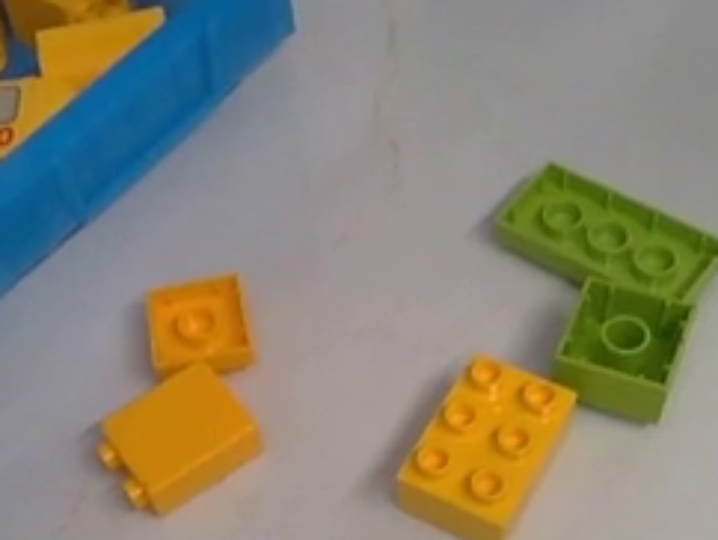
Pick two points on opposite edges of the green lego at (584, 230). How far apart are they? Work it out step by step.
Physical size ≈ 6.6 cm
Edges: (514, 198), (705, 286)
Size in pixels = √((705 - 514)² + (286 - 198)²) = 210 px
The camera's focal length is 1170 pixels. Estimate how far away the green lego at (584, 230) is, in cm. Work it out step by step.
Depth = focal length · physical size / size in pixels = 1170 · 6.6 / 210 = 36.8 cm
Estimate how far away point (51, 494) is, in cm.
35.9
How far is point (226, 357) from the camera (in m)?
0.36
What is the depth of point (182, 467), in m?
0.34
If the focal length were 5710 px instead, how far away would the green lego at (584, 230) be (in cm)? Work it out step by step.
Depth = focal length · physical size / size in pixels = 5710 · 6.6 / 210 = 179.5 cm
